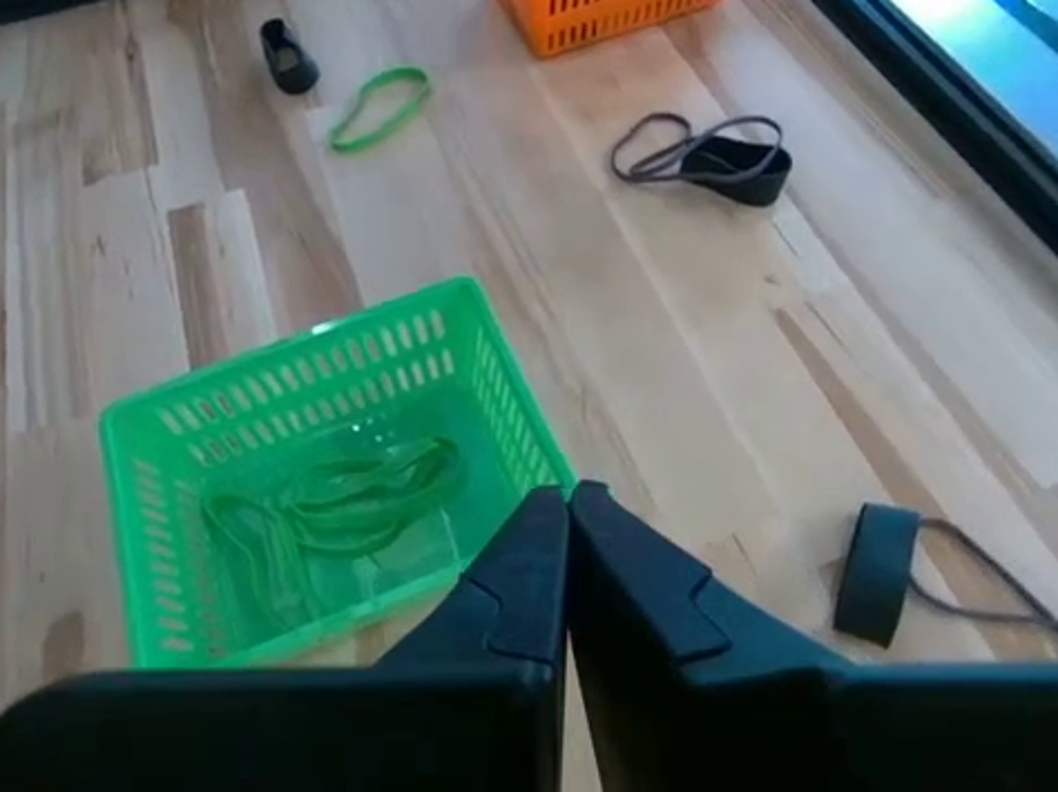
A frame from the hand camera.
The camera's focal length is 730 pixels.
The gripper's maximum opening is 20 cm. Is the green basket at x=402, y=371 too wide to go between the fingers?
No
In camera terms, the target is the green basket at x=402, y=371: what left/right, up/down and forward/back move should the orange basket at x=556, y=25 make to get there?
7.3 cm left, 20.1 cm down and 10.2 cm back
